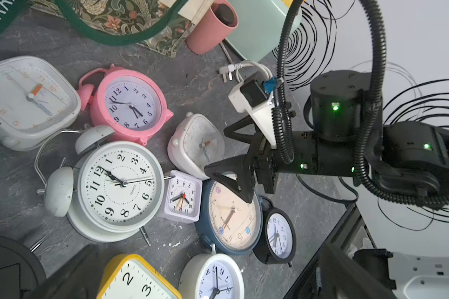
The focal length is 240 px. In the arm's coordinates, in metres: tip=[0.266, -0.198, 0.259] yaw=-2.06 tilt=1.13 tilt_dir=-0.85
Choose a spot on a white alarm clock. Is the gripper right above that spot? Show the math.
White alarm clock: pixel (20, 98)
Spot straight below the gripper: (78, 262)
Gap right in the picture ≈ -0.106 m
Gap up in the picture ≈ 0.148 m
Picture right, in the arm's axes = (cos(yaw), sin(yaw)) = (cos(-2.06), sin(-2.06)) = (-0.470, -0.883)
Picture up, in the arm's axes = (-sin(yaw), cos(yaw)) = (0.883, -0.470)
Move = gap right × picture right + gap up × picture up = -0.106 × (-0.470, -0.883) + 0.148 × (0.883, -0.470) = (0.181, 0.024) m
Goal = tip + move = (0.266, -0.198) + (0.181, 0.024) = (0.447, -0.174) m
Length of the move = √(0.181² + 0.024²) = 0.183 m
Lined up (within 0.02 m)? 0.183 ≥ 0.02, so no
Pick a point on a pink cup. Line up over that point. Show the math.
Pink cup: pixel (210, 32)
Spot straight below the gripper: (78, 262)
Gap right in the picture ≈ 0.128 m
Gap up in the picture ≈ 0.375 m
Picture right, in the arm's axes = (cos(yaw), sin(yaw)) = (cos(-2.06), sin(-2.06)) = (-0.470, -0.883)
Picture up, in the arm's axes = (-sin(yaw), cos(yaw)) = (0.883, -0.470)
Move = gap right × picture right + gap up × picture up = 0.128 × (-0.470, -0.883) + 0.375 × (0.883, -0.470) = (0.271, -0.289) m
Goal = tip + move = (0.266, -0.198) + (0.271, -0.289) = (0.537, -0.487) m
Length of the move = √(0.271² + (-0.289)²) = 0.396 m
Lined up already (within 0.02 m)? 0.396 ≥ 0.02, so no
